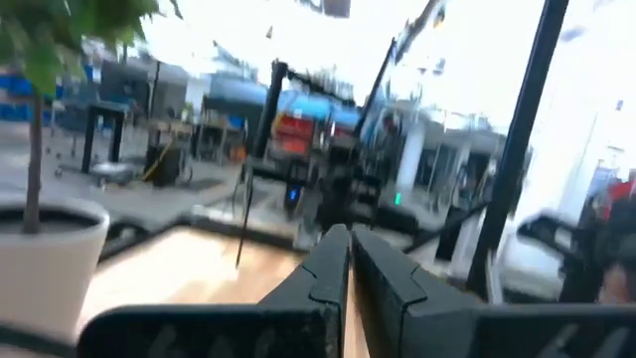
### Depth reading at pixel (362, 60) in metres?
about 4.77 m

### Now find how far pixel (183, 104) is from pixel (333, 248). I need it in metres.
about 5.66 m

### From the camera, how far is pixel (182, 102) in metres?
about 5.14 m

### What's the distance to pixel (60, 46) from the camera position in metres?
about 0.26 m

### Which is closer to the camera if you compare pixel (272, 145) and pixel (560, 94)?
pixel (272, 145)

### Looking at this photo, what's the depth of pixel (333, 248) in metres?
about 0.09 m

